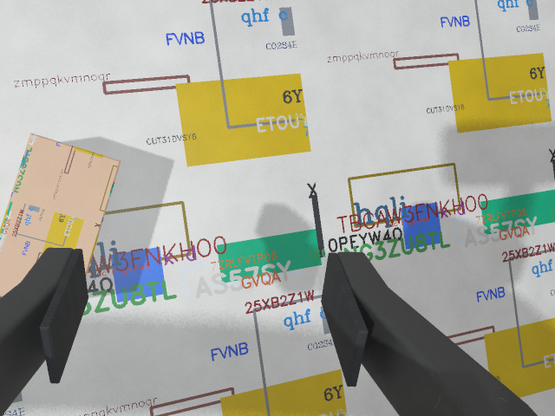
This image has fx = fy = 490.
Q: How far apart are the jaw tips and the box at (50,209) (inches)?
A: 4.4 in
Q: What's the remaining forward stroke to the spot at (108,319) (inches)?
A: 3.7 in
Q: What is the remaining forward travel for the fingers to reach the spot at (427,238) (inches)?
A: 6.1 in
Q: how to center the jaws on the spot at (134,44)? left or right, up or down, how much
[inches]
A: Left: 1.6 in, up: 1.4 in
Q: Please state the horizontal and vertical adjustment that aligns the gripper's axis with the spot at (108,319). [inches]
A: Left: 2.2 in, down: 3.9 in
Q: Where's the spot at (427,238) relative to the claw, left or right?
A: Right
